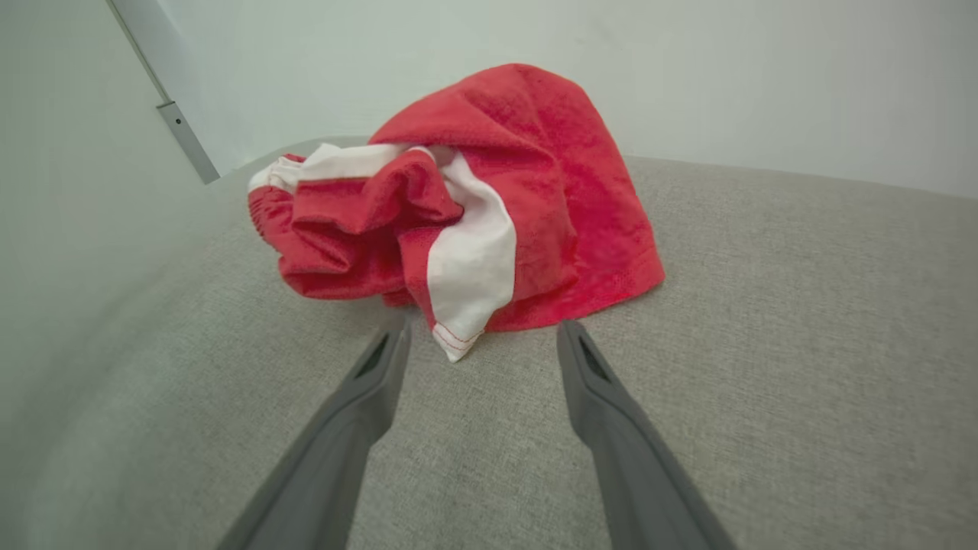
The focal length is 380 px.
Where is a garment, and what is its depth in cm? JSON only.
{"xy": [474, 218], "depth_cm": 16.3}
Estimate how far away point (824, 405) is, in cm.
14.8
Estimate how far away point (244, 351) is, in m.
0.215
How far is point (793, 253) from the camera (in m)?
0.218
